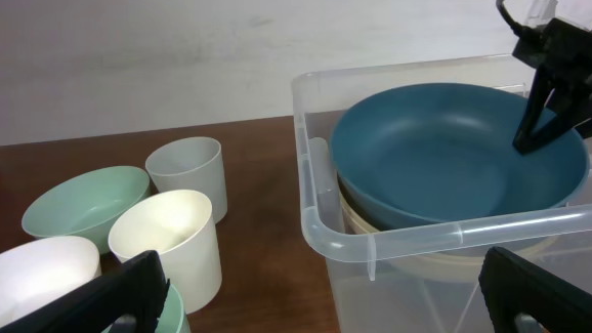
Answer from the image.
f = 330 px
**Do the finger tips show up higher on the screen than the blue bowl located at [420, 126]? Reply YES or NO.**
NO

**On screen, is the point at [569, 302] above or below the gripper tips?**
below

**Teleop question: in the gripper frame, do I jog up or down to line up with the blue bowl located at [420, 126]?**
down

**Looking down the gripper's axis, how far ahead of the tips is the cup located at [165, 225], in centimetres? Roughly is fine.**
16

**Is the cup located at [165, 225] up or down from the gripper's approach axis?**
down

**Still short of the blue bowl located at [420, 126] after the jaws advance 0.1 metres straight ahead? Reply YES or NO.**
YES

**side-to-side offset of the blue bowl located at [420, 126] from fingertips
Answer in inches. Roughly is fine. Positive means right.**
+4

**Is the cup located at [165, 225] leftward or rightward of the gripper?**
left

